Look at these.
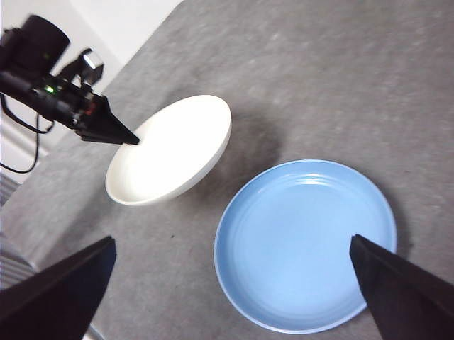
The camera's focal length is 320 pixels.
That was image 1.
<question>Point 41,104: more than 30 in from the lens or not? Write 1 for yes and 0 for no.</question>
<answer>0</answer>
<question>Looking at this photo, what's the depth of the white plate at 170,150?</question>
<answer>Roughly 18.8 in.</answer>
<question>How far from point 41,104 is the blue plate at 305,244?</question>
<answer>Roughly 14.3 in.</answer>
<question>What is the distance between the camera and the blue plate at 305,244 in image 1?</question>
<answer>Roughly 14.1 in.</answer>
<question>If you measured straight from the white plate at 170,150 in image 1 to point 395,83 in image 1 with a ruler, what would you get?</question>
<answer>Roughly 12.9 in.</answer>
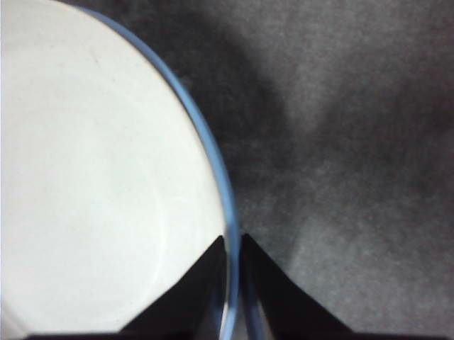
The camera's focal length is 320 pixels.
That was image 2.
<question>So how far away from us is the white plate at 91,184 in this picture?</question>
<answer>Roughly 6.4 in.</answer>
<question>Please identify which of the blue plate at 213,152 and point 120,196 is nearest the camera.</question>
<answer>The blue plate at 213,152.</answer>
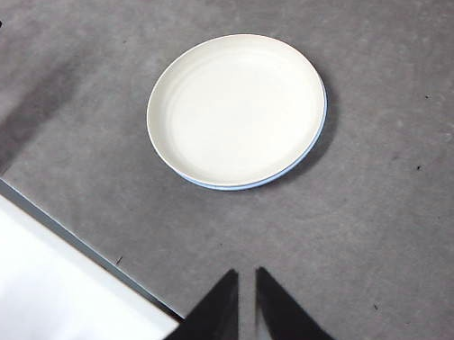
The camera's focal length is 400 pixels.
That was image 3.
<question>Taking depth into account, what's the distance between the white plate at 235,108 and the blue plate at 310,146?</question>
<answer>Roughly 4.3 in.</answer>
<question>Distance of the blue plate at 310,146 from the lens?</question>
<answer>Roughly 16.8 in.</answer>
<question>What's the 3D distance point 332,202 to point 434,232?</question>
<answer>Roughly 3.9 in.</answer>
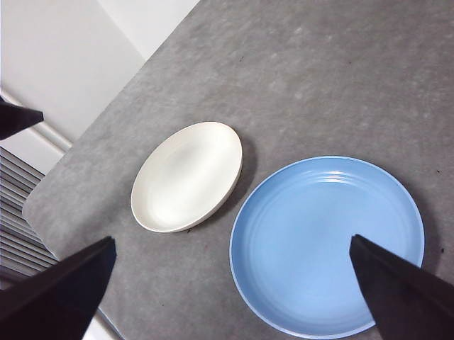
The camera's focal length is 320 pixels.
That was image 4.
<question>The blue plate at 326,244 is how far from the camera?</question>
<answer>Roughly 13.4 in.</answer>
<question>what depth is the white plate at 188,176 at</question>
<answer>Roughly 20.0 in.</answer>
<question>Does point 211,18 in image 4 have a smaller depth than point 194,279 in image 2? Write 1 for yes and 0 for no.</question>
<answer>0</answer>
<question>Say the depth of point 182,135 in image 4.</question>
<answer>Roughly 21.7 in.</answer>
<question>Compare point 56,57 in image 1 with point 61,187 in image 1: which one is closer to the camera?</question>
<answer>Point 56,57 in image 1.</answer>
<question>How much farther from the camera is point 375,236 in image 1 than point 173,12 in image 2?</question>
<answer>7.3 in.</answer>
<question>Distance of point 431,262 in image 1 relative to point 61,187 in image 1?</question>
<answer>Roughly 25.1 in.</answer>
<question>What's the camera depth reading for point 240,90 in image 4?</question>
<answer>Roughly 22.9 in.</answer>
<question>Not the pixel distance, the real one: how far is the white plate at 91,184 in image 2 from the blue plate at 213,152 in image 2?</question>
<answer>Roughly 2.8 in.</answer>
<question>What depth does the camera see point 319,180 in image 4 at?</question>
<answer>Roughly 15.1 in.</answer>
